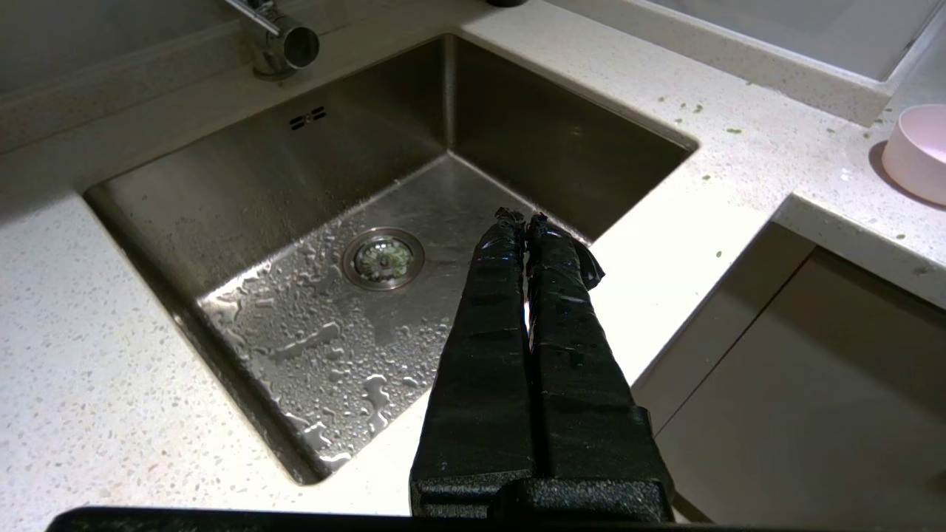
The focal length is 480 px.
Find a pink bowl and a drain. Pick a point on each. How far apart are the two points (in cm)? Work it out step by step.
Pink bowl: pixel (914, 152), depth ≈ 45.0 cm
Drain: pixel (382, 259), depth ≈ 67.7 cm
Gap across the image ≈ 55.1 cm
Depth gap = 67.7 - 45.0 = 22.7 cm
Straight-line distance = √(gap across the image² + depth gap²) = √(55.1² + 22.7²) = 59.6 cm
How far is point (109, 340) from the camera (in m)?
0.34
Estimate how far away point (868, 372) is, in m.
0.54
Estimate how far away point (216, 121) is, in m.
0.53
